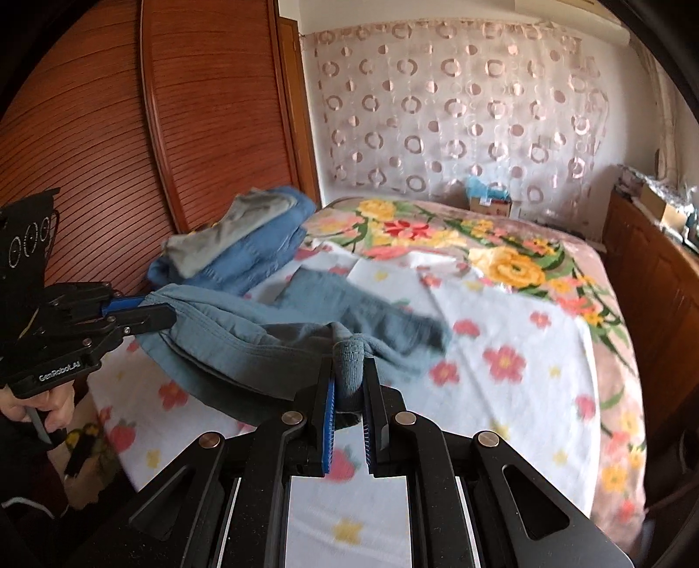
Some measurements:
What's the depth to pixel column 447, row 110, in centimetres? Format: JSON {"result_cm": 151.3}
How far off is pixel column 238, row 180 from whoever took this picture, in centimetres? Format: JSON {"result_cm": 98.8}
Which one is closer to the lens, pixel column 479, row 157 or pixel column 351, row 243, in this image? Format: JSON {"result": "pixel column 351, row 243"}
Is pixel column 348, row 474 or pixel column 406, row 116 the nearer one? Format: JSON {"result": "pixel column 348, row 474"}
Tell me how far into the scene pixel column 480, row 419 sits, measured from the camera. Use centimetres. Format: JSON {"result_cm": 23.5}
Distance of pixel column 406, row 116 relative to pixel column 348, row 474, in centimetres? Format: JSON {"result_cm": 215.4}
Checking: how far is pixel column 351, row 243 from pixel column 447, row 110, in centimetres? Format: JSON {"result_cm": 142.0}
Measure the straight-line distance from pixel column 479, row 157 to pixel column 238, row 180. Use centimetres. Format: JSON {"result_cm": 161.1}
